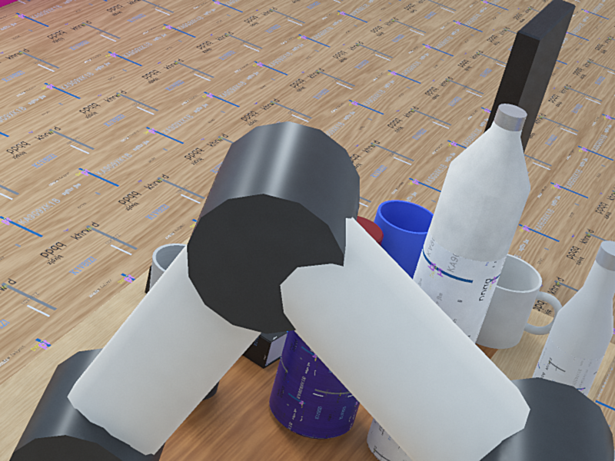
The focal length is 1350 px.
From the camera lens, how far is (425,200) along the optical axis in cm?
347.5

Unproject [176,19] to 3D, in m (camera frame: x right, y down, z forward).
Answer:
(-0.401, -0.645, 4.120)

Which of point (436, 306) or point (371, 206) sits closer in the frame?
point (436, 306)

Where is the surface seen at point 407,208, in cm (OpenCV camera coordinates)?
(11.9, -2.6, 159.8)

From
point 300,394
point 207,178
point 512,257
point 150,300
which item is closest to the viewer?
point 150,300

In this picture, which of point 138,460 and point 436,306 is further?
point 138,460

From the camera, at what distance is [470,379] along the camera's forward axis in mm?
836

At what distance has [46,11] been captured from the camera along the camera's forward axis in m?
3.948

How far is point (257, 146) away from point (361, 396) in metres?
0.186

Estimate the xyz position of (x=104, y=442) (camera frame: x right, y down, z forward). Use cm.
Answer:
(-14.6, 15.2, 96.7)

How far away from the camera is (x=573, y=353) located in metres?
1.373

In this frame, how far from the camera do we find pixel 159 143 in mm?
3405

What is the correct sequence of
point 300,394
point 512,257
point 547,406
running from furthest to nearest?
1. point 512,257
2. point 300,394
3. point 547,406

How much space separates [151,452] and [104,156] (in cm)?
232.9

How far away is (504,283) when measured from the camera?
1616mm

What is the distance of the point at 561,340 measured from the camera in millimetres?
1377

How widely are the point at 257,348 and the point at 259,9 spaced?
3046 mm

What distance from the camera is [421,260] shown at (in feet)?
4.782

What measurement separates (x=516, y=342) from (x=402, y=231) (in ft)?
0.641

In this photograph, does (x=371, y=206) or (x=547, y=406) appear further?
(x=371, y=206)

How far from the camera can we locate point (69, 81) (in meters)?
3.589

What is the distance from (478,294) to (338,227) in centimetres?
59.4

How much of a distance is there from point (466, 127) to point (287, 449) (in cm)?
269.6
